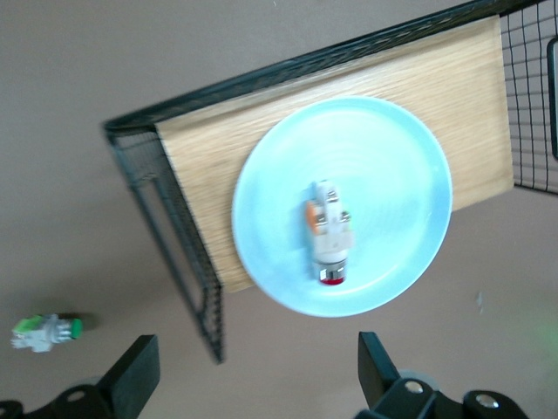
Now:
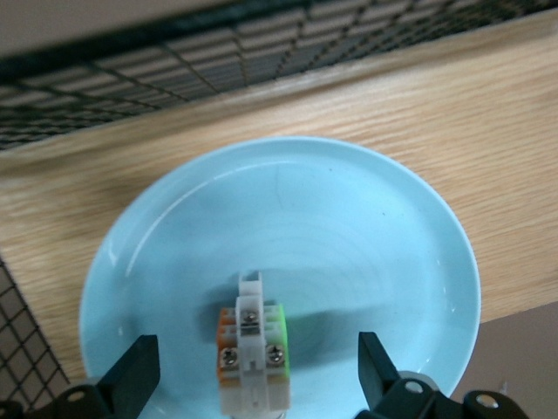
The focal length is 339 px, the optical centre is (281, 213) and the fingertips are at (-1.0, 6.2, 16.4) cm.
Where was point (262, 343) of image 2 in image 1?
[339, 206]
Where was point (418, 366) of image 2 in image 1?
[419, 236]
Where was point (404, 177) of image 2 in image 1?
[405, 117]
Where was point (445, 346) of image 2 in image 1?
[433, 222]
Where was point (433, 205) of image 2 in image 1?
[423, 133]
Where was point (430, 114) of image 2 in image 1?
[416, 82]
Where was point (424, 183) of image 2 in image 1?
[416, 120]
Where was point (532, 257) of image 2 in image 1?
[481, 167]
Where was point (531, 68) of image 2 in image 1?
[469, 53]
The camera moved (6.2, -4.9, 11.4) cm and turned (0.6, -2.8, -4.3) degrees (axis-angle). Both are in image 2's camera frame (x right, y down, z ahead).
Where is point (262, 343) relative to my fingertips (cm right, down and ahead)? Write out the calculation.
In image 1: (339, 206)
Lens distortion: small
Corrected for the turn = (339, 206) rotated by (-0.6, 2.8, 4.3) degrees = (356, 215)
Disparity in y = 215 − 343 = -128 px
Pixels from centre = 215 − 213 = 2 px
Depth = (focal length × move down − pixels from centre × move ahead) / disparity = (339 × (-4.9) − 2 × 11.4) / (-128) = (-1661.1 − 22.8) / (-128) = -1683.9 / (-128) = 13.2 cm
Right of the camera = (x − centre x) × depth / focal length = (262 − 281) × 13.2 / 339 = -0.7 cm
Down from the camera = (y − centre y) × depth / focal length = (343 − 213) × 13.2 / 339 = 5.1 cm
Offset = (right, down, depth) − fingertips = (-0.7, 5.1, 13.2) − (-1.0, 6.2, 16.4) = (0.3, -1.1, -3.2) cm
If I closed now, would that point be between the fingertips? maybe
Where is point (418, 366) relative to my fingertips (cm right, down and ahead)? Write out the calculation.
In image 1: (419, 236)
Lens distortion: small
Corrected for the turn = (419, 236) rotated by (-0.6, 2.8, 4.3) degrees = (437, 251)
Disparity in y = 251 − 366 = -115 px
Pixels from centre = 251 − 213 = 38 px
Depth = (focal length × move down − pixels from centre × move ahead) / disparity = (339 × (-4.9) − 38 × 11.4) / (-115) = (-1661.1 − 433.2) / (-115) = -2094.3 / (-115) = 18.2 cm
Right of the camera = (x − centre x) × depth / focal length = (418 − 281) × 18.2 / 339 = 7.4 cm
Down from the camera = (y − centre y) × depth / focal length = (366 − 213) × 18.2 / 339 = 8.2 cm
Offset = (right, down, depth) − fingertips = (7.4, 8.2, 18.2) − (-1.0, 6.2, 16.4) = (8.4, 2.0, 1.8) cm
If I closed now, would that point be between the fingertips? no
